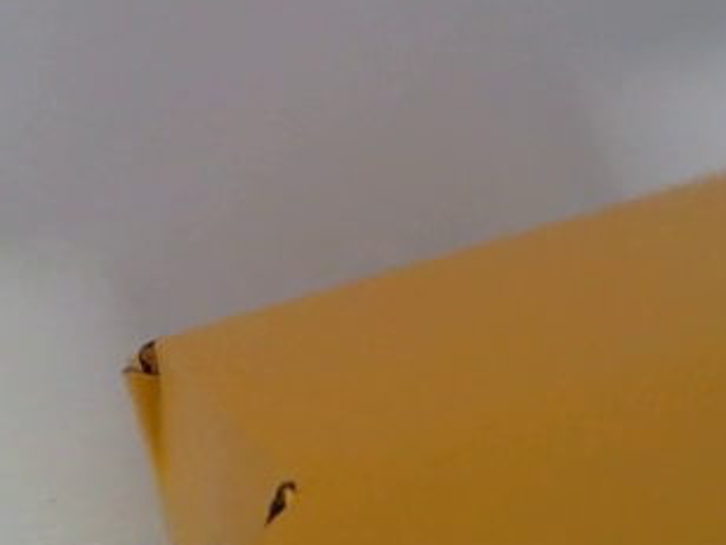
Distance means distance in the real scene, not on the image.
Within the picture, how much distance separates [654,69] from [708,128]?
0.02 metres

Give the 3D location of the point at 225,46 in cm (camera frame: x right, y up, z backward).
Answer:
(-3.8, 6.3, -25.2)

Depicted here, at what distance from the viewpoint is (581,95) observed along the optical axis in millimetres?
281

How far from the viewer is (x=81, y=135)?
236 millimetres

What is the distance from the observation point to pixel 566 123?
278 mm

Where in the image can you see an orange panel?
[585,520]

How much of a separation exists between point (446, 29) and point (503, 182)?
4.7cm

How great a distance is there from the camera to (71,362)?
0.737ft

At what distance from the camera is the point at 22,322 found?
0.731ft

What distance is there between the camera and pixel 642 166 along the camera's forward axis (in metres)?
0.28

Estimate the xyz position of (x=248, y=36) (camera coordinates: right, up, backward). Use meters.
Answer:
(-0.032, 0.065, -0.255)

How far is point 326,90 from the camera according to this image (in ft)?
0.85

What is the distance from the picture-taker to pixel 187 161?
0.798ft

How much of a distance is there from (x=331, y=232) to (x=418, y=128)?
4.0 cm

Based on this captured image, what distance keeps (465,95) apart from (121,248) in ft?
0.35
